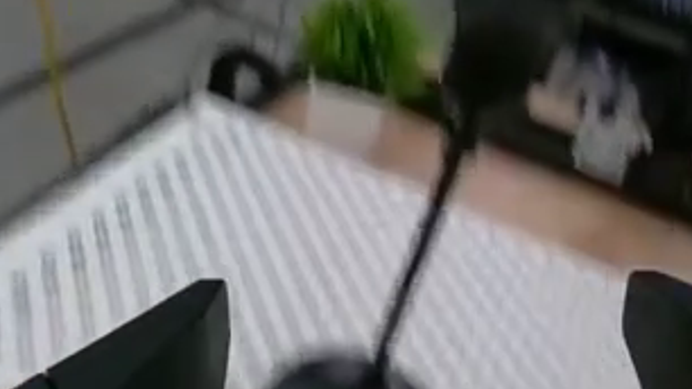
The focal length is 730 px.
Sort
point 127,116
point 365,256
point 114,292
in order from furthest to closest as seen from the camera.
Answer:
point 127,116
point 365,256
point 114,292

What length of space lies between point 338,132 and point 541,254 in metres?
0.295

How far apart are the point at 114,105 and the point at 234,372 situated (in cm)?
207.9

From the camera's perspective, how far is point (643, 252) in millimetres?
661

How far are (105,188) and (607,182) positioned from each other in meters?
0.527

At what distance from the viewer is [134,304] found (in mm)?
296

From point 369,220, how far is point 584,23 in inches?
29.00

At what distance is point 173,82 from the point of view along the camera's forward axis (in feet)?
7.925

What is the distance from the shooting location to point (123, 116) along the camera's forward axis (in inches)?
86.21

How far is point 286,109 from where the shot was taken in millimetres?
699

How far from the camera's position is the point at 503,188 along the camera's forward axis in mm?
692

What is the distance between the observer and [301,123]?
0.683 m

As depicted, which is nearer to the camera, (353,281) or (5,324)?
(5,324)

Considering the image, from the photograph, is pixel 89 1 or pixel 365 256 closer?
pixel 365 256

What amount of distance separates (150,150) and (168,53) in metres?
2.298

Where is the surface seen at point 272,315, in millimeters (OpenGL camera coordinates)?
(-31, -50, -309)

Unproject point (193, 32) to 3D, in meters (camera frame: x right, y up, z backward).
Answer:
(-0.573, 0.607, -2.736)

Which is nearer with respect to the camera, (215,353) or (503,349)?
(215,353)

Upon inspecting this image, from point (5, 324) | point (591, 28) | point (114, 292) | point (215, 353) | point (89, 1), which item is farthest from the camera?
point (89, 1)

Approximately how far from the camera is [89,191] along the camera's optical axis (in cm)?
34.4

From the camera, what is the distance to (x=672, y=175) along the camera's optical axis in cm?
70.4

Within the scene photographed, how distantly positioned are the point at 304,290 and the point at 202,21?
8.720 ft

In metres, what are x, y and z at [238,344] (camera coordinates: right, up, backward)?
(-0.042, -0.059, -0.291)
